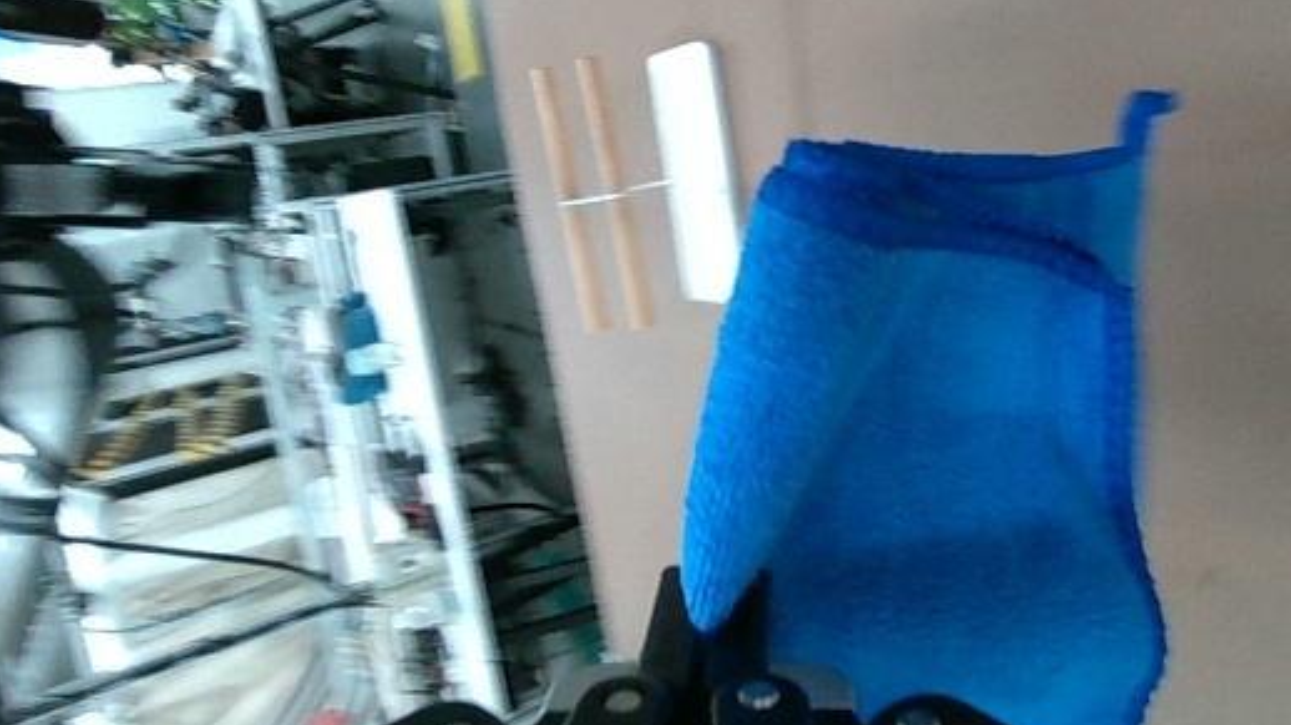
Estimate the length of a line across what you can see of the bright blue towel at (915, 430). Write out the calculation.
Actual size ≈ 6.9 cm
Edges: (701, 427), (1132, 434)
Size in pixels = √((1132 - 701)² + (434 - 427)²) = 431 px
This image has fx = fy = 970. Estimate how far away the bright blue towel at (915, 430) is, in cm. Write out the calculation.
Depth = focal length · actual size / size in pixels = 970 · 6.9 / 431 = 15.5 cm
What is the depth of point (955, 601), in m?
0.150
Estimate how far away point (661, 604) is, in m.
0.146
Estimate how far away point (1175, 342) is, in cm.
51.6
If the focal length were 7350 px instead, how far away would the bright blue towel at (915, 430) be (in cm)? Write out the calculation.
Depth = focal length · actual size / size in pixels = 7350 · 6.9 / 431 = 117.7 cm
